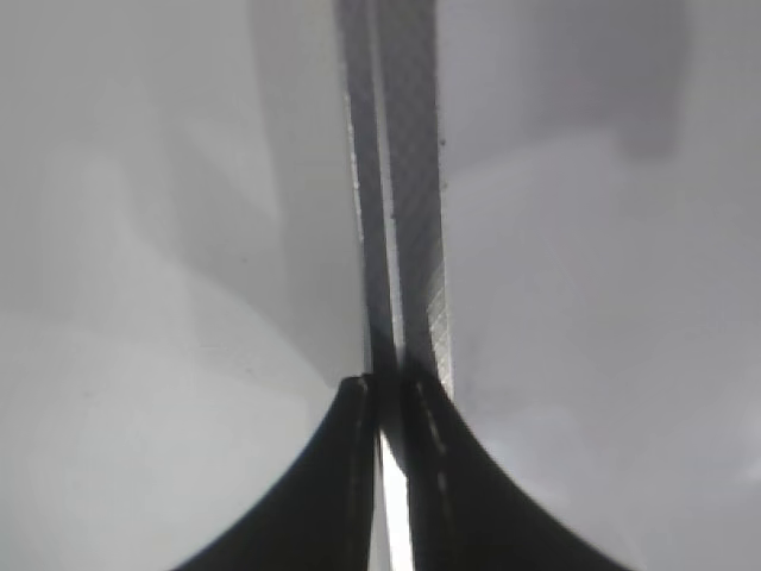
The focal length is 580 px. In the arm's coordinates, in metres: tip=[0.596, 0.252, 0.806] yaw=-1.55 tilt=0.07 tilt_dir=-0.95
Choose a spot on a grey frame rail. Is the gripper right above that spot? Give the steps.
Grey frame rail: at (398, 192)
Where the gripper would land: (386, 376)
Gap right in the picture ≈ 0.002 m
Gap up in the picture ≈ 0.045 m
Picture right, in the arm's axes = (cos(yaw), sin(yaw)) = (cos(-1.55), sin(-1.55)) = (0.021, -1.000)
Picture up, in the arm's axes = (-sin(yaw), cos(yaw)) = (1.000, 0.021)
Move = gap right × picture right + gap up × picture up = 0.002 × (0.021, -1.000) + 0.045 × (1.000, 0.021) = (0.045, -0.001) m
Target = tip + move = (0.596, 0.252) + (0.045, -0.001) = (0.641, 0.251) m
Length of the move = √(0.045² + (-0.001)²) = 0.045 m
Lined up (within 0.02 m)? 0.045 ≥ 0.02, so no
